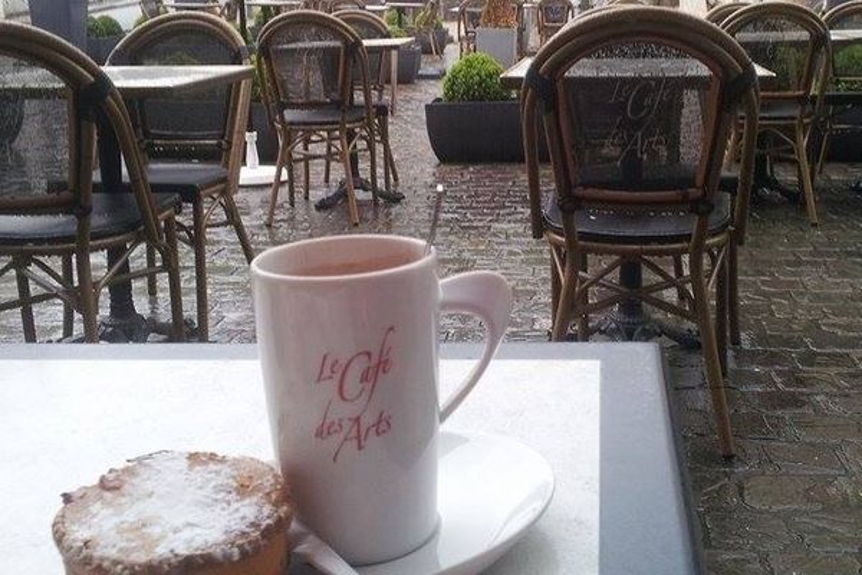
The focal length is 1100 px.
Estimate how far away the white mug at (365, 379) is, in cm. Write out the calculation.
Endpoints: (375, 233), (375, 564)
Real size: about 16.9 cm
Size in pixels = 564 - 233 = 331 px
Distance from the camera = focal length * real size / size in pixels = 1100 * 16.9 / 331 = 56.2 cm
